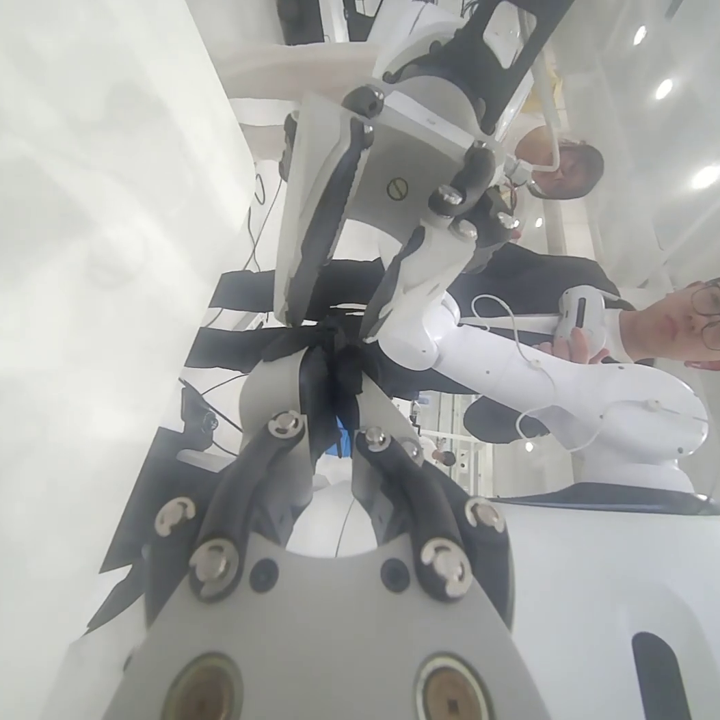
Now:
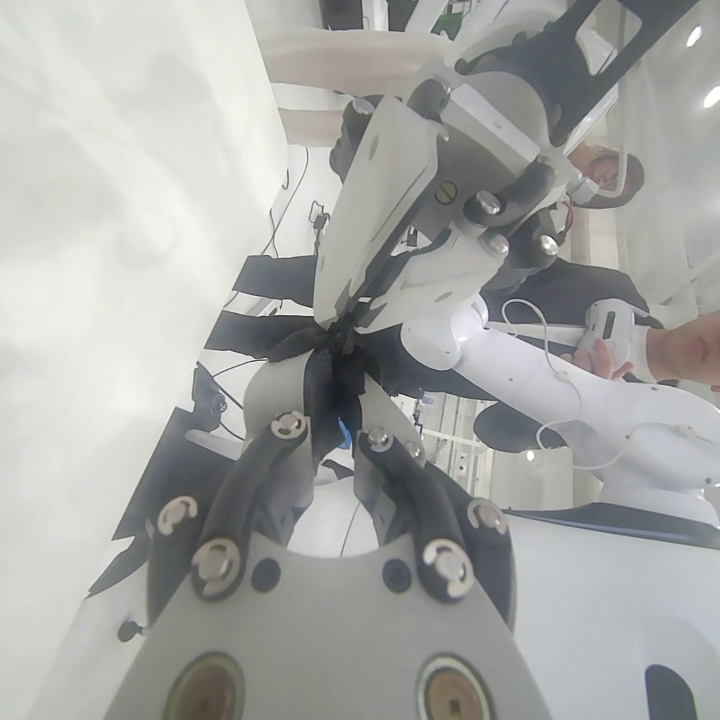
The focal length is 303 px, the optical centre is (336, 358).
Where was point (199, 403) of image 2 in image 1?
[189, 423]
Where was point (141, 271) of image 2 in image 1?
[114, 292]
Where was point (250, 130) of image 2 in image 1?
[216, 148]
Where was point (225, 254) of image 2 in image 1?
[199, 270]
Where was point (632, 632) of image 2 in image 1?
[617, 603]
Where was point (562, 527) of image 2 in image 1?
[549, 509]
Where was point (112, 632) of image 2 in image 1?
[117, 667]
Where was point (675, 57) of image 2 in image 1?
[625, 55]
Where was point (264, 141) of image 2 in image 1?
[231, 159]
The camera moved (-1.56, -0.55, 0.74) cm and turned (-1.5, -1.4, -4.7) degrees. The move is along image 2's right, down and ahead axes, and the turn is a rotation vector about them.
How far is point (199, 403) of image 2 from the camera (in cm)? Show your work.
In image 1: (189, 423)
Lens distortion: small
With the camera's turn undone = (189, 423) rotated by (1.5, 1.4, 4.7) degrees = (194, 402)
Parallax in x = 194 − 199 = -5 px, too small to triangulate
Estimated depth ≈ 85.5 cm
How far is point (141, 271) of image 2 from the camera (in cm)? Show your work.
In image 1: (114, 292)
Lens distortion: small
With the camera's turn undone = (114, 292) rotated by (1.5, 1.4, 4.7) degrees = (130, 267)
Parallax in x = 130 − 141 = -11 px
Pixels from centre = 130 − 336 = -206 px
Depth = (focal length × move right − pixels from centre × move ahead) / parallax = (303 × (-1.56) − (-206) × 0.74) / (-11) = (-472.68 − (-152.44)) / (-11) = -320.24 / (-11) = 29.1 cm
